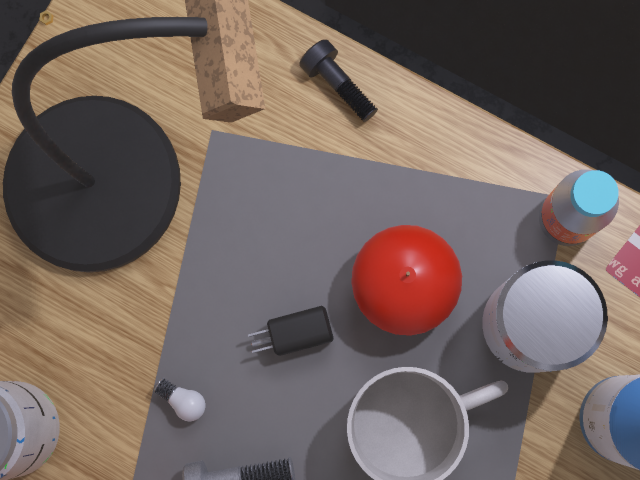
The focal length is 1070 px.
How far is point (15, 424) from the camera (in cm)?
73.9
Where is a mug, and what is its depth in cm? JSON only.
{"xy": [412, 424], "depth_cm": 81.3}
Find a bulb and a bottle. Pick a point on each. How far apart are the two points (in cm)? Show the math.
Bulb: pixel (181, 400), depth ≈ 80.8 cm
Bottle: pixel (579, 207), depth ≈ 72.4 cm
Offset across the image ≈ 31.5 cm
Depth offset = 80.8 − 72.4 = 8.4 cm
Straight-line distance = √(offset across the image² + depth offset²) = √(31.5² + 8.4²) = 32.6 cm
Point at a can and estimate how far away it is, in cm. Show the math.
Location: (545, 318)
Edge pixels: (510, 277), (581, 362)
Size in pixels = √((581 − 510)² + (362 − 277)²) = 111 px
Physical size ≈ 7.3 cm
Depth = focal length × physical size / size in pixels = 1070 × 7.3 / 111 = 70.4 cm
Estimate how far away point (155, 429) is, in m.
0.828
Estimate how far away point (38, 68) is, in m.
0.554
